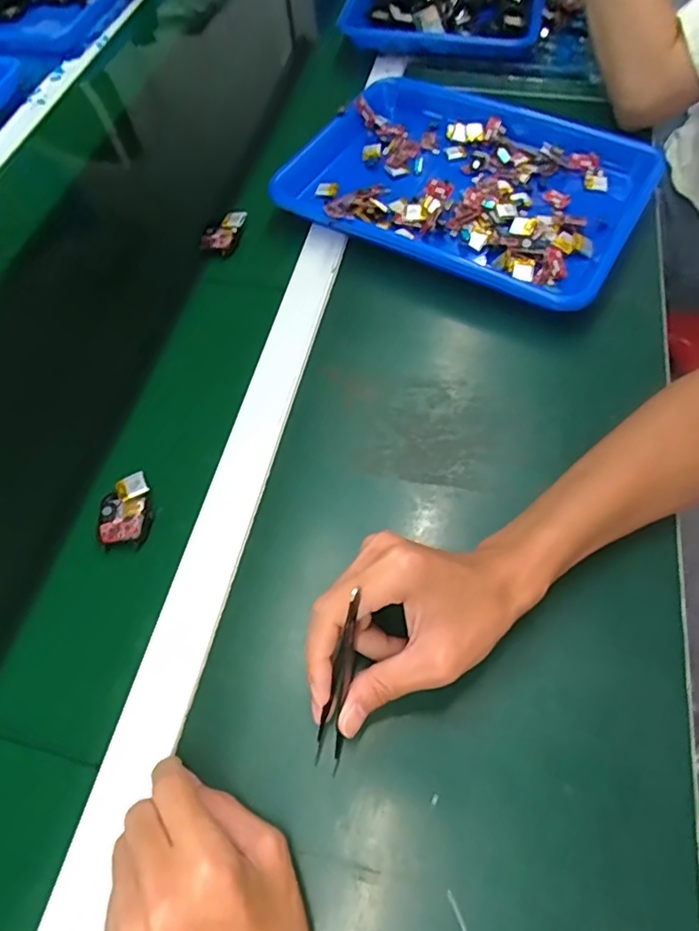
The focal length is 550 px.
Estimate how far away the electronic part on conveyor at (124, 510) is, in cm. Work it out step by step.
Endpoints: (137, 471), (137, 547)
Physical size ~ 5.7 cm
Apparent size = 547 - 471 = 76 px
Depth = focal length * physical size / apparent size = 550 * 5.7 / 76 = 41.2 cm
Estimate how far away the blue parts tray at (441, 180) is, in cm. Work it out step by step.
Endpoints: (327, 125), (629, 240)
Physical size ~ 33.2 cm
Apparent size = sqrt((629 - 327)**2 + (240 - 125)**2) = 323 px
Depth = focal length * physical size / apparent size = 550 * 33.2 / 323 = 56.5 cm
